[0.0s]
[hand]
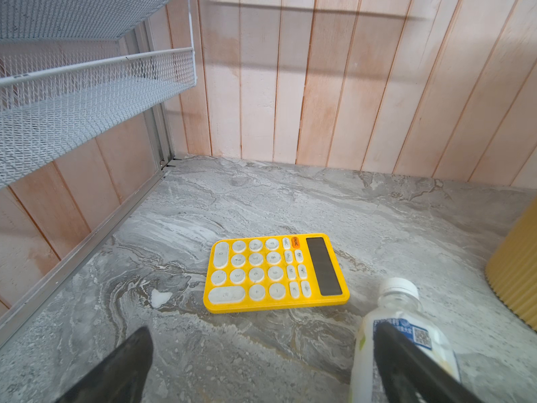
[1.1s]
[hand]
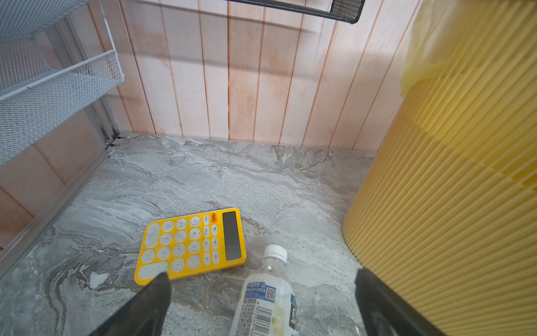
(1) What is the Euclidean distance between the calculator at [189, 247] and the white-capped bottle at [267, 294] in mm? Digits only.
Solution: 128
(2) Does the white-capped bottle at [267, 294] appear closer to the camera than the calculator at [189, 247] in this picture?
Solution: Yes.
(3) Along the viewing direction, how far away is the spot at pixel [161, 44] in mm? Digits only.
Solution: 365
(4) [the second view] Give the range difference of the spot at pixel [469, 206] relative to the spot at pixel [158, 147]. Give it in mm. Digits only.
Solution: -265
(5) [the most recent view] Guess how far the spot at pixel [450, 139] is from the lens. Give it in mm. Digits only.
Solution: 149
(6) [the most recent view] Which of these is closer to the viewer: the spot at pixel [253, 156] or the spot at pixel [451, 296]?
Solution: spot at pixel [451, 296]
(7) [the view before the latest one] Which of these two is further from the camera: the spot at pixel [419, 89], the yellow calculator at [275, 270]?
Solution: spot at pixel [419, 89]
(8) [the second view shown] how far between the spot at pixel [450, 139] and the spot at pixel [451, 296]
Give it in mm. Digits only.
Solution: 149
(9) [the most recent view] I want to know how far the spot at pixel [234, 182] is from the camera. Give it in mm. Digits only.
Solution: 367
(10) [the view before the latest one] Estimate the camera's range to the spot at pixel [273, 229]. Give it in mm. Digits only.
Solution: 301
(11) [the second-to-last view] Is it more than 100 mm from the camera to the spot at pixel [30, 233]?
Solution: Yes.
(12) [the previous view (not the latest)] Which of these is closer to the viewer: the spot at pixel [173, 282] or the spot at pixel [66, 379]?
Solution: spot at pixel [66, 379]
